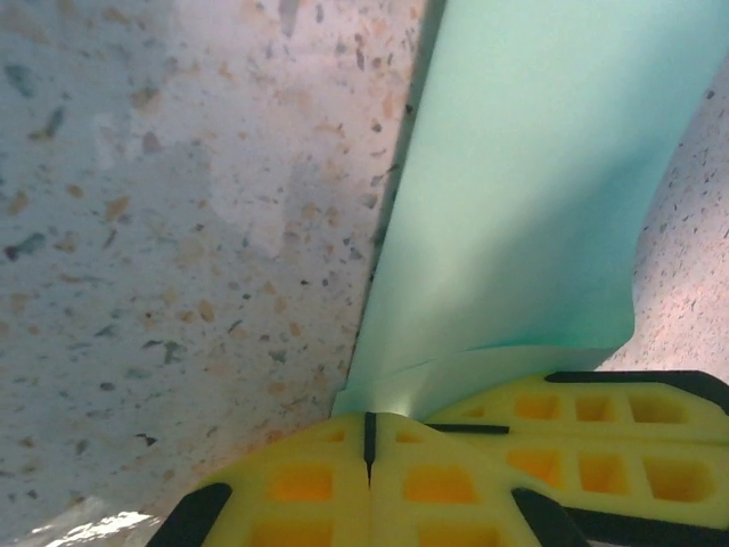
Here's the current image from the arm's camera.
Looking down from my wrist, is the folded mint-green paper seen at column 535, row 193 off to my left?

No

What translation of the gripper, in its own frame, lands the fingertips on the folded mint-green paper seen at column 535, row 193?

Right by 1.4 inches / up by 1.8 inches / forward by 0.9 inches

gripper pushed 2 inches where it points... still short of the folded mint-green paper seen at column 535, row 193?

No

